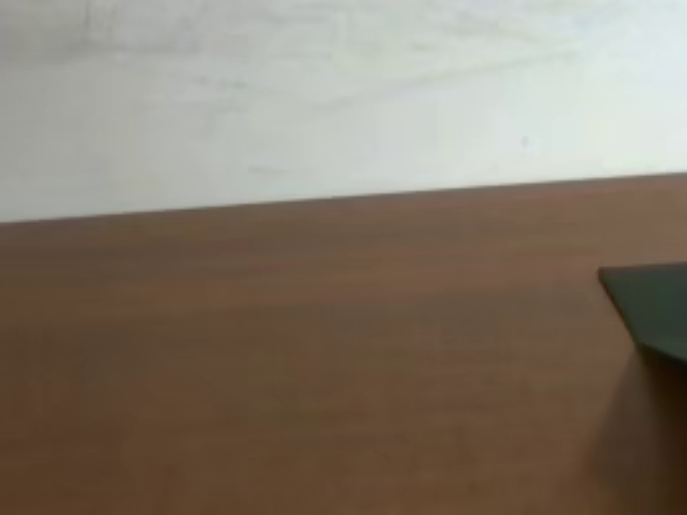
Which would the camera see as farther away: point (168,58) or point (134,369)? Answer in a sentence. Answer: It's point (168,58).
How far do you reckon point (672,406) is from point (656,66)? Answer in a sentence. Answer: I'd say 31.0 cm.
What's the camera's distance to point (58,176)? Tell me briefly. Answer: About 62.3 cm.
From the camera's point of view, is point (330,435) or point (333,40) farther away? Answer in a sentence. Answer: It would be point (333,40).
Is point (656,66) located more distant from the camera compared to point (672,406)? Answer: yes
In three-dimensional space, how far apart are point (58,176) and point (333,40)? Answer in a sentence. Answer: It's about 21.7 cm.
